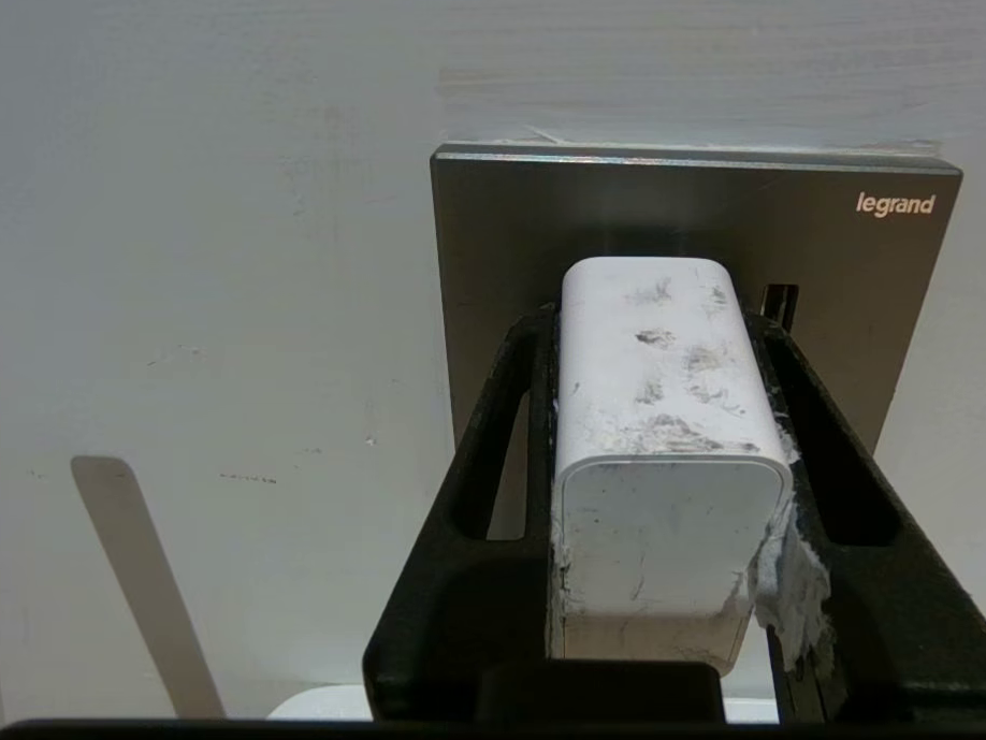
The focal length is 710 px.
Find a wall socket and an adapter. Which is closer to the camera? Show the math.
Wall socket: pixel (842, 258), depth ~ 12.1 cm
Adapter: pixel (663, 451), depth ~ 8.3 cm
Depths: 8.3 < 12.1
Closer to the camera: adapter
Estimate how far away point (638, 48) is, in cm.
11.1
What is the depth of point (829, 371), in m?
0.134
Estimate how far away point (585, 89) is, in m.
0.115
